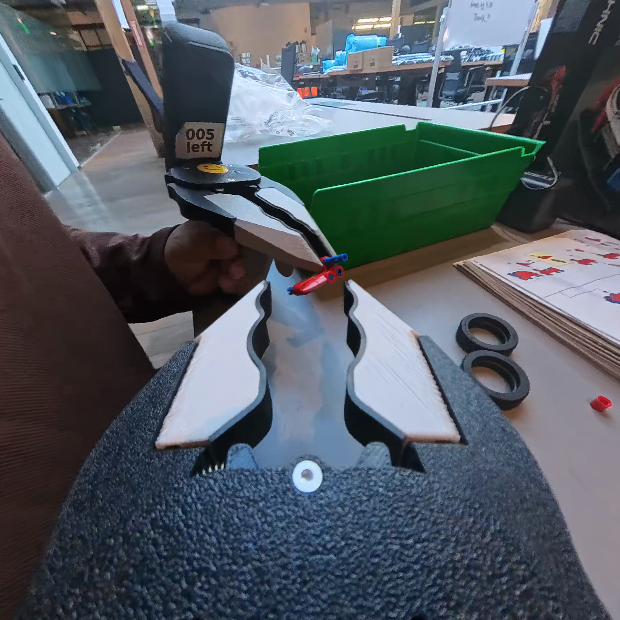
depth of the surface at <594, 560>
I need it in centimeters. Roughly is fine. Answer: 13 centimeters
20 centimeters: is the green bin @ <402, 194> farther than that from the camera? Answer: Yep
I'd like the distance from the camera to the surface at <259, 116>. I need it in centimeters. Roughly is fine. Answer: 52 centimeters
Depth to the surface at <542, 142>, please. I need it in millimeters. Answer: 289 millimeters
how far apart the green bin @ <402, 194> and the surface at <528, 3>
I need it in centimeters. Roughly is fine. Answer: 352 centimeters
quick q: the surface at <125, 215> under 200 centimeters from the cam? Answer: Nope
